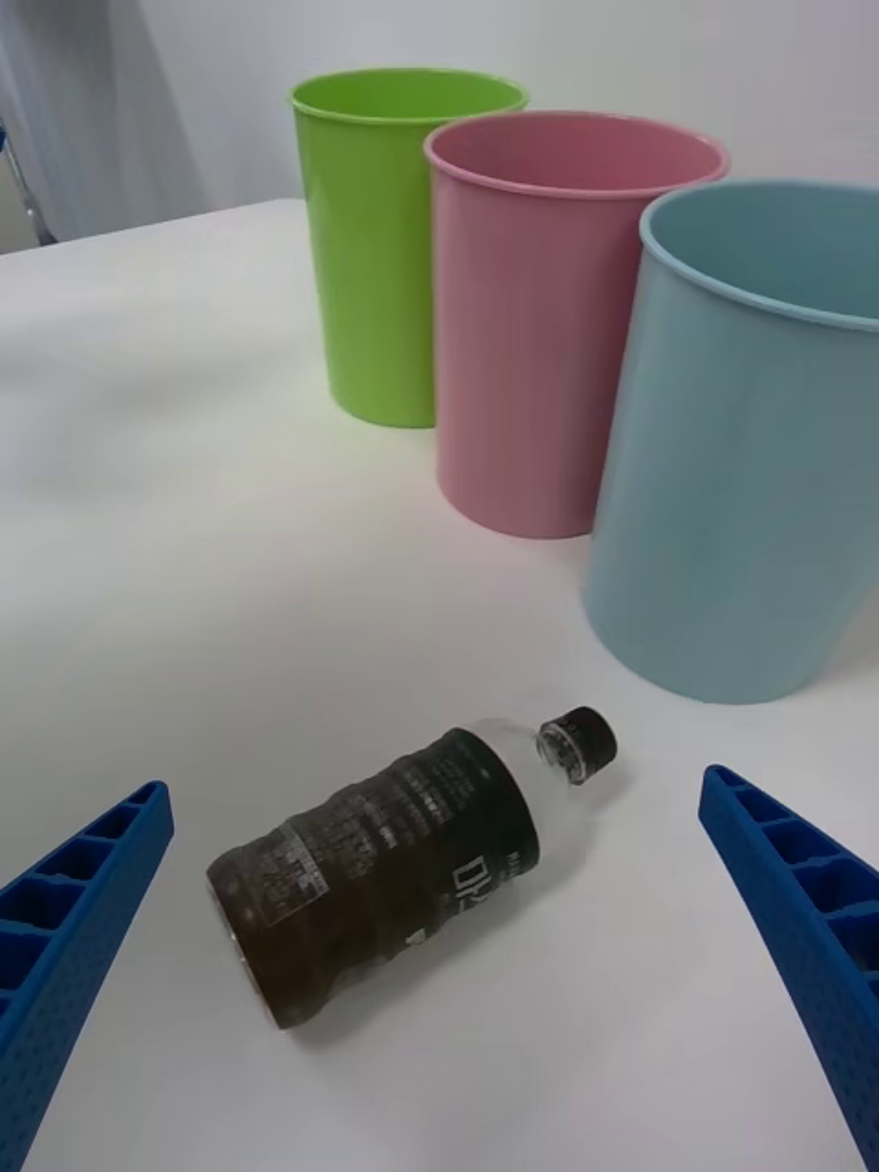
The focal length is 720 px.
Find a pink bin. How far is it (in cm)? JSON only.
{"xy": [535, 246], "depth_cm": 37.2}
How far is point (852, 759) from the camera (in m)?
0.381
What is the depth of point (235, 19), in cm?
97.6
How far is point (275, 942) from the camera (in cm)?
25.3
